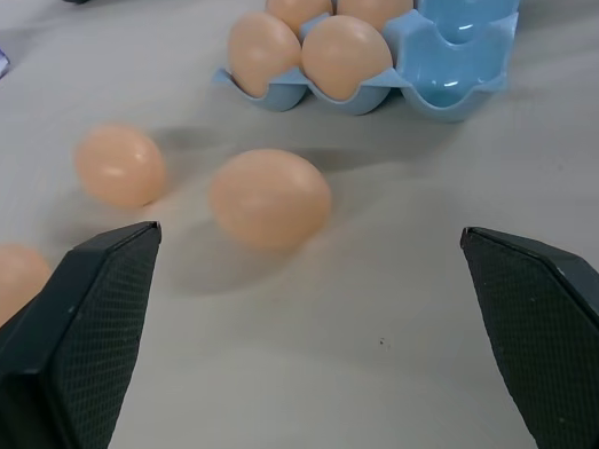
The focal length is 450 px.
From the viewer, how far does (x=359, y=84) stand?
0.207 m

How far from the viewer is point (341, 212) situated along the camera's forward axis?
0.186 m

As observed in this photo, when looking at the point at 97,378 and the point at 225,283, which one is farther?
the point at 225,283

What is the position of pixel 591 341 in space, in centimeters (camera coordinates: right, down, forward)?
(4.1, 1.7, 6.6)

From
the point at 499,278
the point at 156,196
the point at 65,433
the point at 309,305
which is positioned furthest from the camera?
the point at 156,196

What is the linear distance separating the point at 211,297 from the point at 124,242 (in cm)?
9.3

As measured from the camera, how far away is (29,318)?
61 millimetres

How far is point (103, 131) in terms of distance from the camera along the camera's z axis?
20.8cm

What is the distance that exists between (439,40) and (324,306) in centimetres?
14.1

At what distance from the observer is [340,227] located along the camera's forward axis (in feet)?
0.594

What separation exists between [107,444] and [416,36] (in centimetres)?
20.5

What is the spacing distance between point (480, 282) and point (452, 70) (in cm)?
14.5

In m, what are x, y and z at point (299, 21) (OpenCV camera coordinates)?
(0.000, -0.108, 0.235)

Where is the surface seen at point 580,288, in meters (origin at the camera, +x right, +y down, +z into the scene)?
(0.043, 0.010, 0.071)

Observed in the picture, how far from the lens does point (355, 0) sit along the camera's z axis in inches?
9.28

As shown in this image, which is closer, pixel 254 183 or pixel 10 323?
pixel 10 323

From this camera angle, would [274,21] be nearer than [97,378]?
No

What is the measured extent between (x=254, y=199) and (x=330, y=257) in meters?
0.036

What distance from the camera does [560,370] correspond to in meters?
0.071

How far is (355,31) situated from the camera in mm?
207

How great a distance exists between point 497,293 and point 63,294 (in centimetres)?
7.8

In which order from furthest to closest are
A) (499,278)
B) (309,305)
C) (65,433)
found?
1. (309,305)
2. (499,278)
3. (65,433)

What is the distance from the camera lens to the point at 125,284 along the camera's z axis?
79mm
